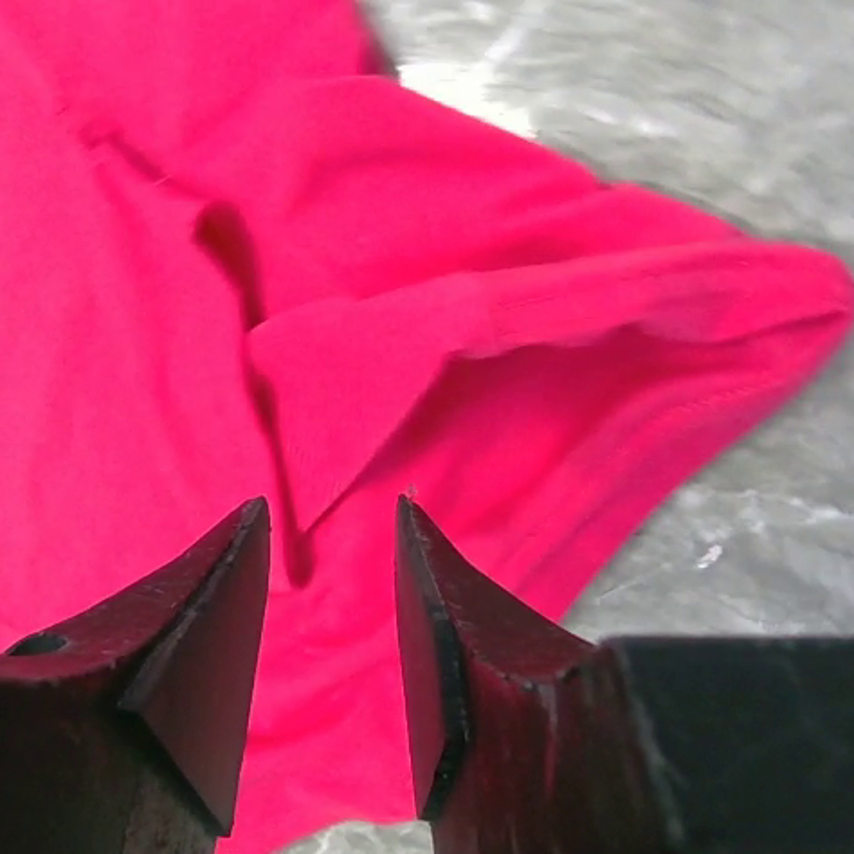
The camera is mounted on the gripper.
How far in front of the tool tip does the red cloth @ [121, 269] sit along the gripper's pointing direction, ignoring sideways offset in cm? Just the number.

13.4

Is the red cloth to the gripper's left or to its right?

left

